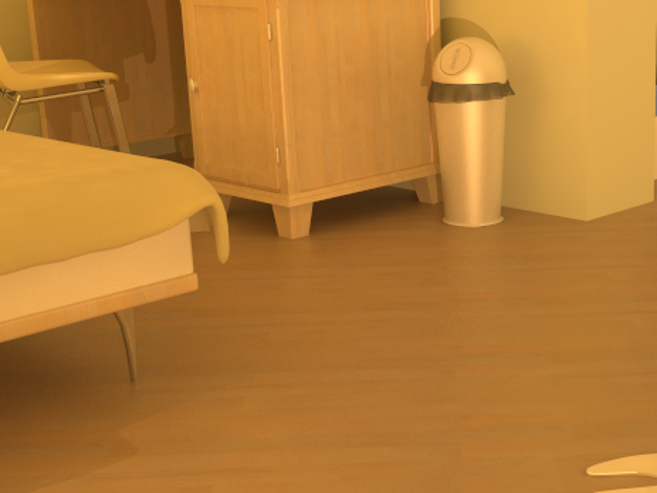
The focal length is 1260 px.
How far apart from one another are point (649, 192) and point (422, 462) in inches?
79.5

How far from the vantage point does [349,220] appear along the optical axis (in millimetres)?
3794

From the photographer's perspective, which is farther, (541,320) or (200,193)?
(541,320)

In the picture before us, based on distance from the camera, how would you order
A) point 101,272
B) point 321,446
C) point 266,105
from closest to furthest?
point 321,446 < point 101,272 < point 266,105

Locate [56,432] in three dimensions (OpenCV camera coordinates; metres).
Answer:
(-0.48, 0.33, 2.31)

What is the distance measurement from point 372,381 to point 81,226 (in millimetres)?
619

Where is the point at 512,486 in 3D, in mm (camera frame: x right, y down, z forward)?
(290, 378, 1957)

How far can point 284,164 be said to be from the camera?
11.7 ft

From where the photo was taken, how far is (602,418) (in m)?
2.20

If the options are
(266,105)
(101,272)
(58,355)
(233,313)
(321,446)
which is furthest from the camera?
(266,105)

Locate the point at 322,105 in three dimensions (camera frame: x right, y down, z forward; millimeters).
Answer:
(-14, -400, 3628)

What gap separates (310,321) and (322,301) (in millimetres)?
153

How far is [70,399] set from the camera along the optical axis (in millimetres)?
2460

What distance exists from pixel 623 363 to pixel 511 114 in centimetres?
146

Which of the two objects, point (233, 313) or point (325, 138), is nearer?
point (233, 313)

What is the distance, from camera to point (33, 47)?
448 centimetres

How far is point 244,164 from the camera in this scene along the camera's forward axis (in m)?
3.70

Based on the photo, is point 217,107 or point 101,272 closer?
point 101,272

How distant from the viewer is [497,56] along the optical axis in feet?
11.7

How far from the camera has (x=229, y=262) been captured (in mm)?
3396

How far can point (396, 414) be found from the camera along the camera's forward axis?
228cm

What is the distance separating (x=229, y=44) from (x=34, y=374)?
4.43ft

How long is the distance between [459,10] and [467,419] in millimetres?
1936
